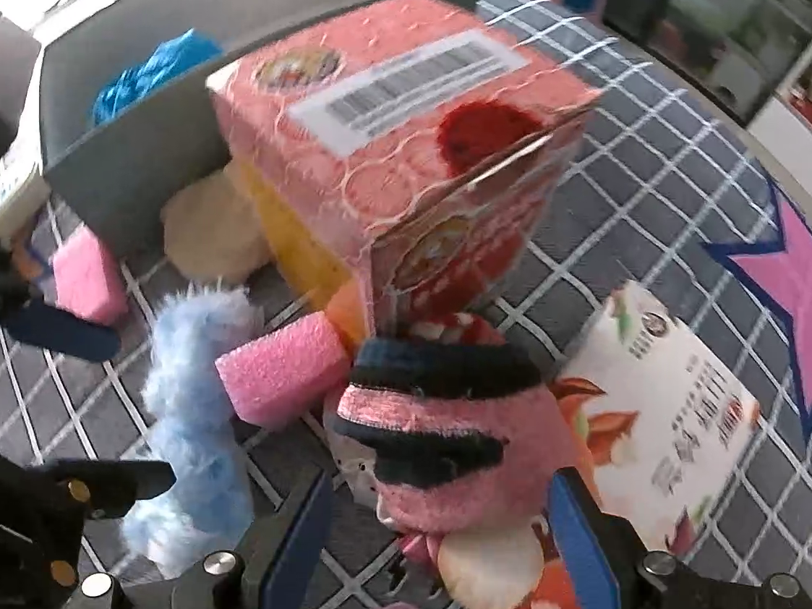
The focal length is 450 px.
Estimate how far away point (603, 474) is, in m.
0.15
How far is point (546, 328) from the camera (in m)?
0.23
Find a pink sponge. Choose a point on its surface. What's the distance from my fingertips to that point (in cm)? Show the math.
Where the fingertips would meet: pixel (445, 482), depth ≈ 12.9 cm
Pink sponge: pixel (277, 373), depth ≈ 15.0 cm
Forward = object depth - fingertip depth = 15.0 - 12.9 = 2.1 cm
Right of the fingertips ≈ -5.9 cm
Down from the fingertips ≈ -3.2 cm
Distance = √(forward² + right² + down²) = √(2.1² + (-5.9)² + (-3.2)²) = 7.0 cm
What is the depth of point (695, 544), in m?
0.20
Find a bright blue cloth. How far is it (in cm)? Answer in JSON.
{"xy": [189, 50], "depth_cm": 19.0}
